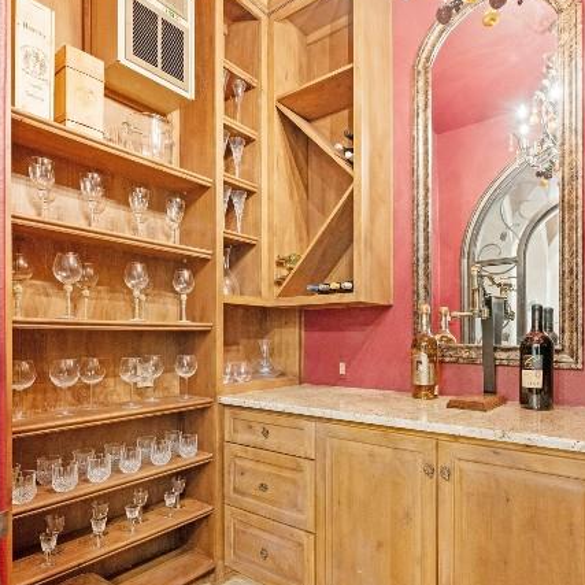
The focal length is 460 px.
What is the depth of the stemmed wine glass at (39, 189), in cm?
176.5
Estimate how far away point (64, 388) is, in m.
1.85
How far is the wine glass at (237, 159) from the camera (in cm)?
253.7
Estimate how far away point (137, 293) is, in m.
2.13
